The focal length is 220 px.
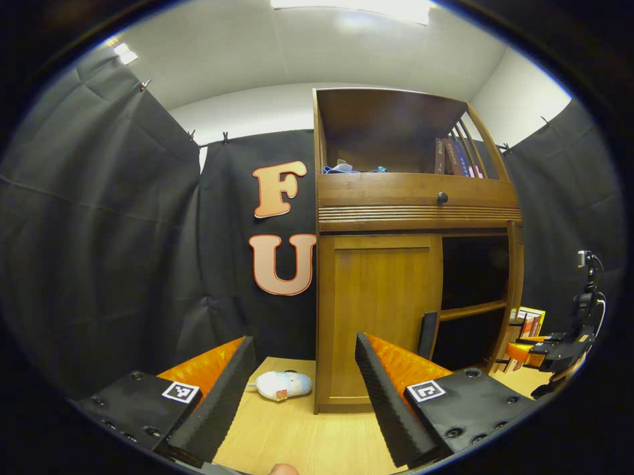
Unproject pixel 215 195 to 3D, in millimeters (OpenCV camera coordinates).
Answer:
(-534, -258, 1025)

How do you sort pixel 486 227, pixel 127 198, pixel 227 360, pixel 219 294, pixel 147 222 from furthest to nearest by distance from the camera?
pixel 219 294, pixel 147 222, pixel 127 198, pixel 486 227, pixel 227 360

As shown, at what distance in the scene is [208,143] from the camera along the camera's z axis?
113.8 centimetres

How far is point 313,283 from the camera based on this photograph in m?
0.94

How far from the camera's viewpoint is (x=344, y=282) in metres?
0.43

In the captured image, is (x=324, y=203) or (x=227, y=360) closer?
(x=227, y=360)

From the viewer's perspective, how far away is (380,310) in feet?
1.37

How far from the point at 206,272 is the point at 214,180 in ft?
1.87

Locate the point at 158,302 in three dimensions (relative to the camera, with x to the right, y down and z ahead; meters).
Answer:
(-0.580, 0.273, 0.592)

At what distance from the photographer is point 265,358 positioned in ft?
3.07

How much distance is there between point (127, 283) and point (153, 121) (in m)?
0.76

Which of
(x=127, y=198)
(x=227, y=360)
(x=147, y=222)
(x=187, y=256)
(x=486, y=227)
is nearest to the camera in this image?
(x=227, y=360)

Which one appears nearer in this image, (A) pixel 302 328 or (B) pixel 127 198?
(B) pixel 127 198

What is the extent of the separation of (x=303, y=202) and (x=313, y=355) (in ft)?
2.82

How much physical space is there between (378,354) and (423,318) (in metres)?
0.36

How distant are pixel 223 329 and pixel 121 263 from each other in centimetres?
63.0

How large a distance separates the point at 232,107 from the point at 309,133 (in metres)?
1.53

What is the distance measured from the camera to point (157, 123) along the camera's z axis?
0.61 m

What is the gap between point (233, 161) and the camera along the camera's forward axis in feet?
3.58

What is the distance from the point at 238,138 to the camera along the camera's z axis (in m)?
1.15

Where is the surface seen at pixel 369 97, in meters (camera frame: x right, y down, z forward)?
(0.201, -0.577, 0.606)

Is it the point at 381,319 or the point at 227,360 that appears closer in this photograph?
the point at 227,360

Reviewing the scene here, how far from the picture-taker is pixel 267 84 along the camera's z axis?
202.5 cm
